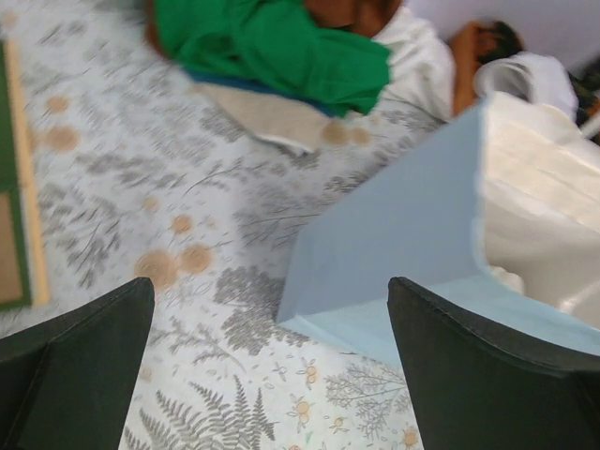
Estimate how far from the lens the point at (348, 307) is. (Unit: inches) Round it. Its depth is about 11 in.
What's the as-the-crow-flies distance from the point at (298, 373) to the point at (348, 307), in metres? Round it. 0.15 m or so.
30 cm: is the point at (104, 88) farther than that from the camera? yes
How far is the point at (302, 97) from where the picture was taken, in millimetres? Its depth is about 470 mm.
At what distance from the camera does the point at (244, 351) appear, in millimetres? 394 mm or so.
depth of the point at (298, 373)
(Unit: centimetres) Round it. Roughly 41 cm from the viewpoint.
